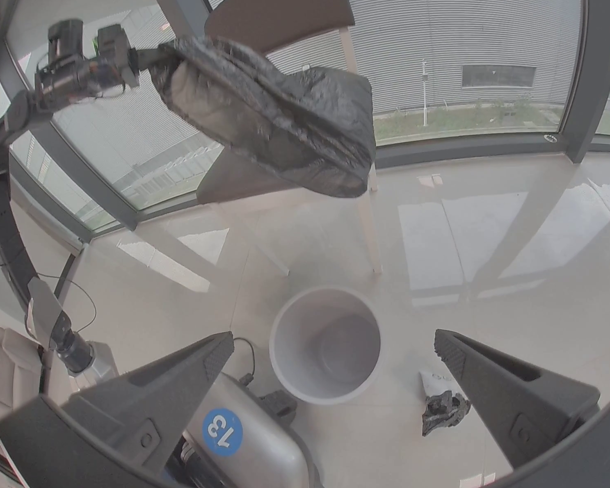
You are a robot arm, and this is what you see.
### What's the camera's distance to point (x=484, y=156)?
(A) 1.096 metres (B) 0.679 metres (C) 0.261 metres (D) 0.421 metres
B

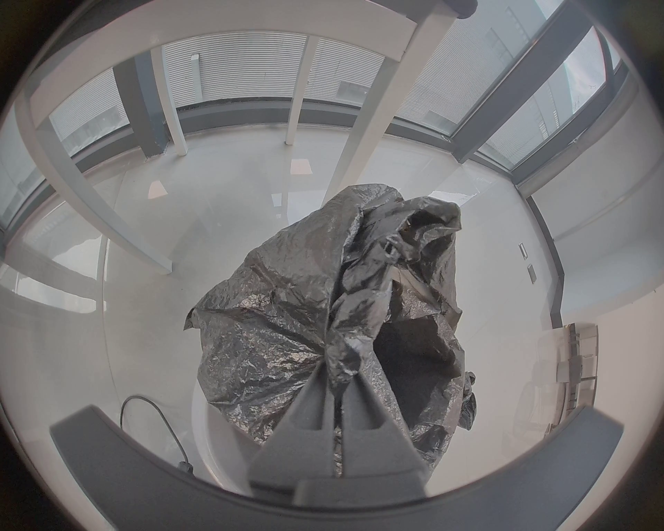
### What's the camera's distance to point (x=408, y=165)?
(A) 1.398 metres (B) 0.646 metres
B

